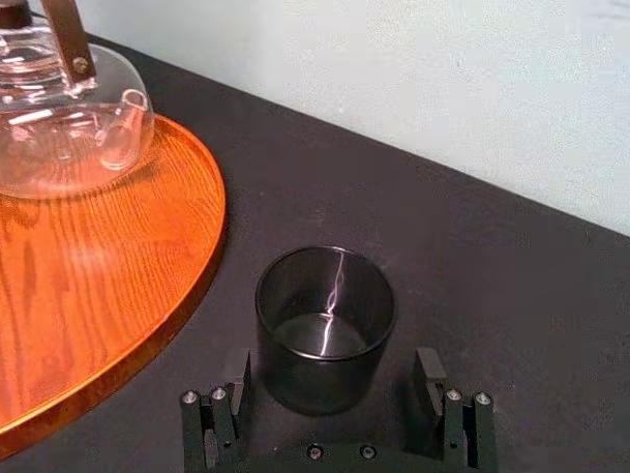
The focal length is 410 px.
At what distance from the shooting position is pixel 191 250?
0.913 feet

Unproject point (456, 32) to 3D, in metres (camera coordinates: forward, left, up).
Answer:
(0.312, -0.109, 0.158)

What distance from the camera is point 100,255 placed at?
27.2 centimetres

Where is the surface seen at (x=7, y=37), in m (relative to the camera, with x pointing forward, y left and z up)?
(0.266, 0.200, 0.130)

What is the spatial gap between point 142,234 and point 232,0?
266mm

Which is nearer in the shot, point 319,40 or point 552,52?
point 552,52

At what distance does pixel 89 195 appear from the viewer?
12.37 inches

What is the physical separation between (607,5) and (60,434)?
15.59 inches

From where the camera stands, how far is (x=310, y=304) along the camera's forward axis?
0.243 m

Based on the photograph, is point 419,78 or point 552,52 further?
point 419,78

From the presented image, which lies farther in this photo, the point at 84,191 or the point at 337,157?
the point at 337,157

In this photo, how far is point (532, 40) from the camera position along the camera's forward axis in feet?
0.945

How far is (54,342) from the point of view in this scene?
0.225m

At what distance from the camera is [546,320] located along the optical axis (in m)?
0.253

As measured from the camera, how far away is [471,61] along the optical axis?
317 millimetres

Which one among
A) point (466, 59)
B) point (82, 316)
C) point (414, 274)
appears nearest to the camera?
point (82, 316)

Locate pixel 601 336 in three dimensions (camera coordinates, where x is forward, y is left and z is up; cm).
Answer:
(24.5, -17.5, -6.1)

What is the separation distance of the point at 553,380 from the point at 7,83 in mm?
376

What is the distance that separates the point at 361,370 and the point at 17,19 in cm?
30.4

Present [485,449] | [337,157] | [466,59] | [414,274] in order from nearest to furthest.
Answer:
[485,449]
[414,274]
[466,59]
[337,157]

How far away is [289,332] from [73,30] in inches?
8.71

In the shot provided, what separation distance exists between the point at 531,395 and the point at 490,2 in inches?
10.42

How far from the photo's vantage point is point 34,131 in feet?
0.874
